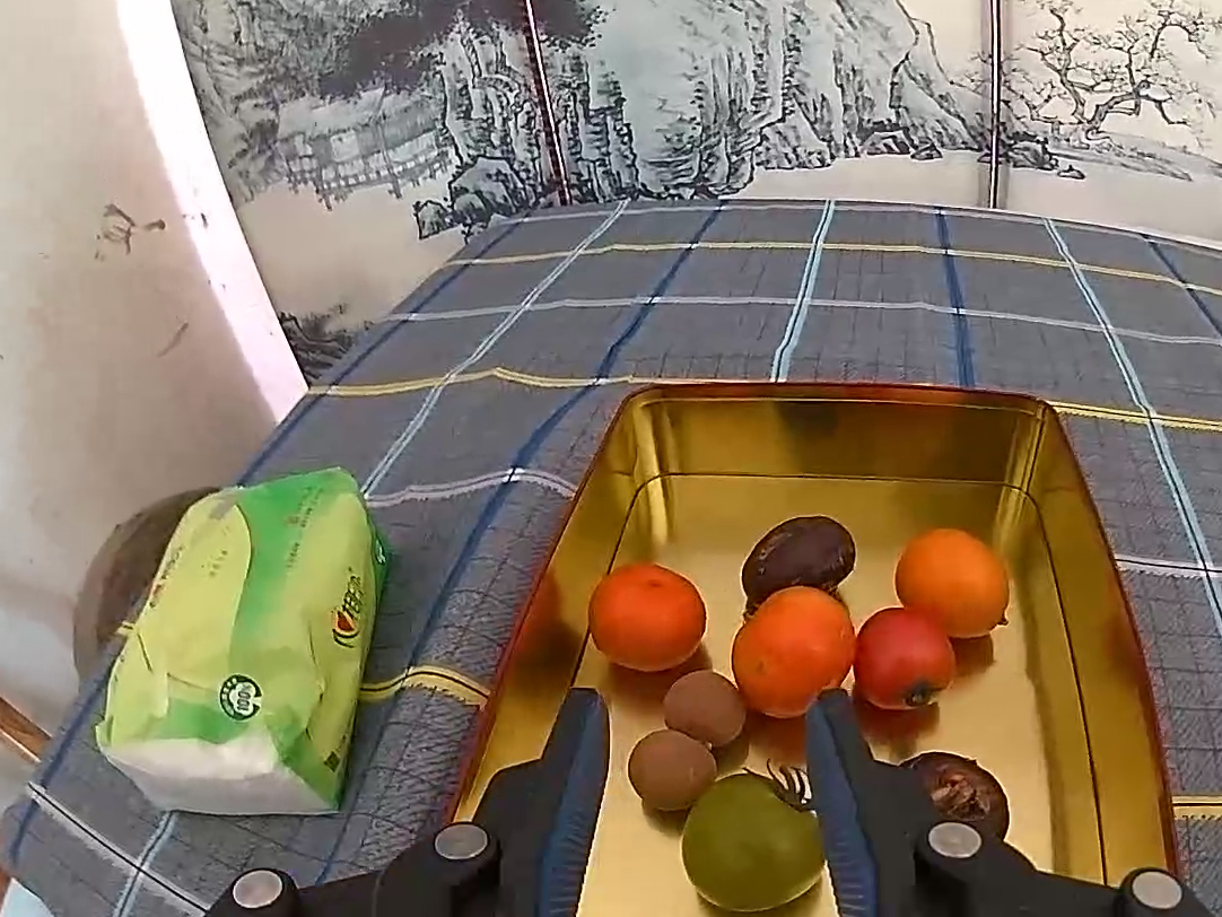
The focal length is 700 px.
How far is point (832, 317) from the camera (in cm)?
42.4
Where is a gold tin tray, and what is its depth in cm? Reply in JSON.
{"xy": [697, 471], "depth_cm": 30.5}
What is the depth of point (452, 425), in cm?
37.2
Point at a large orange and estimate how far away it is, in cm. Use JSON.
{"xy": [797, 644], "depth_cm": 20.1}
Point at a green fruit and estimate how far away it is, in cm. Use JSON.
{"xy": [753, 853], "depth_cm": 16.1}
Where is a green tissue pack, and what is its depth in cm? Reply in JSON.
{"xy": [233, 695], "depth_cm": 19.3}
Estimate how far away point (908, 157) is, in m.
0.669
